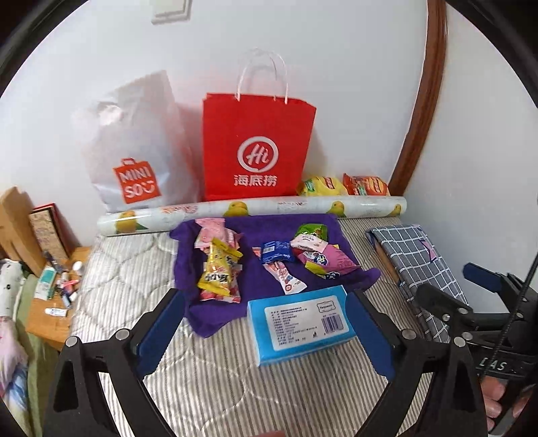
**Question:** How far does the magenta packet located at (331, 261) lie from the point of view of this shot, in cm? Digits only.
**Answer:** 36

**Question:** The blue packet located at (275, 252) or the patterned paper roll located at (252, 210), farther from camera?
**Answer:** patterned paper roll

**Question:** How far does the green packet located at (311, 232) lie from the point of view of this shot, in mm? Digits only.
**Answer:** 419

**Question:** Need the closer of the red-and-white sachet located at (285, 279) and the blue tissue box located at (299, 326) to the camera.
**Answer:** blue tissue box

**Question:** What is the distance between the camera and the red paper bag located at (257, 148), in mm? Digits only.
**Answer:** 399

